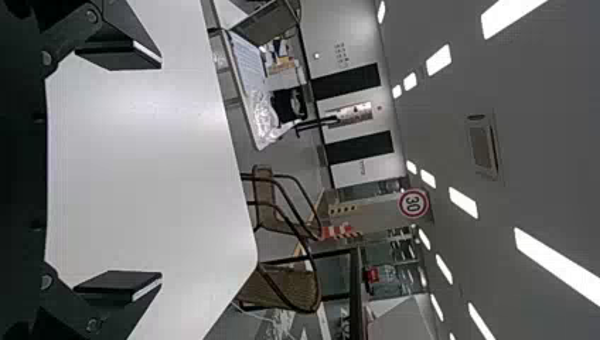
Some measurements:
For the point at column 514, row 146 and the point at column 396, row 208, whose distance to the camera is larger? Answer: The point at column 396, row 208
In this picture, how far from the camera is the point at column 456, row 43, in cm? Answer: 422 centimetres
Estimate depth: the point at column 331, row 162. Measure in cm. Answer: 1075 centimetres
